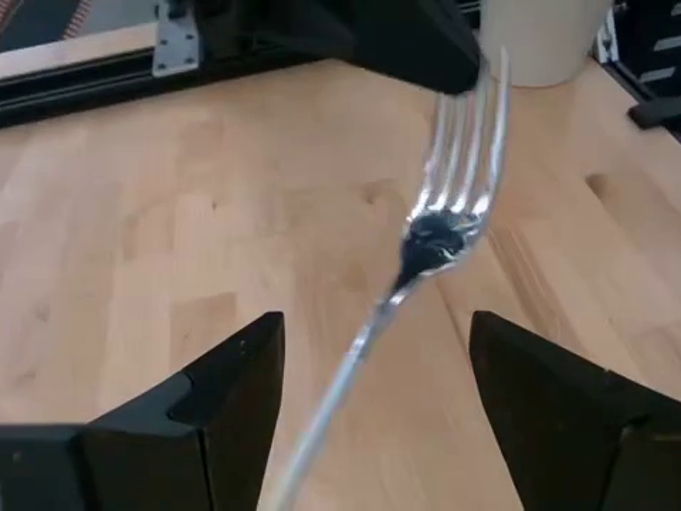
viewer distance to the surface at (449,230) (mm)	137
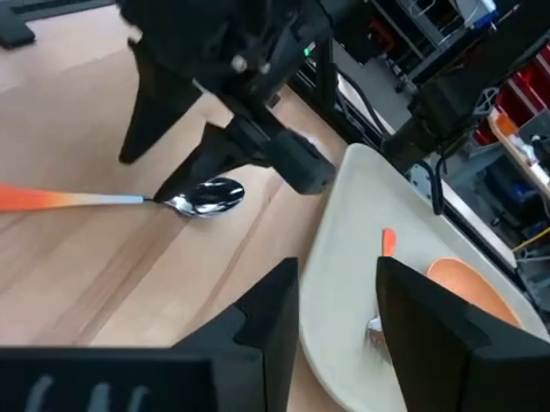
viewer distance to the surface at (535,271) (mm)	2844
